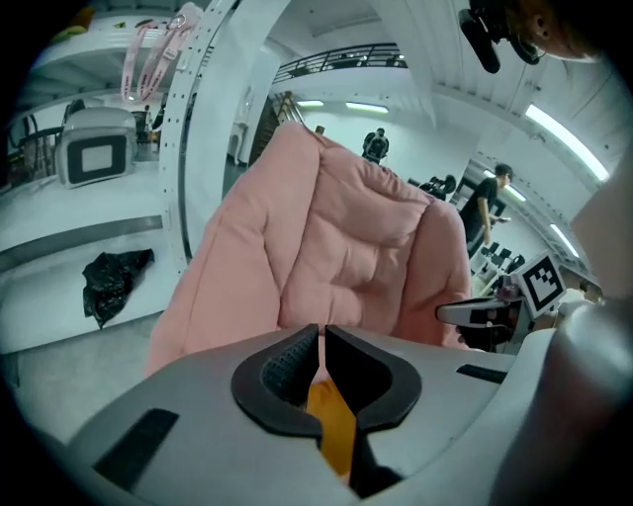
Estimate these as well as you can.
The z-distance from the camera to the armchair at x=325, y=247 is 37.1 cm.
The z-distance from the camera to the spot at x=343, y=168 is 34.2 cm.
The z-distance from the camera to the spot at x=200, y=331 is 13.0 cm.
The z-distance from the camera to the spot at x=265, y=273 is 25.6 cm.
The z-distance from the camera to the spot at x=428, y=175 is 259.7 cm.
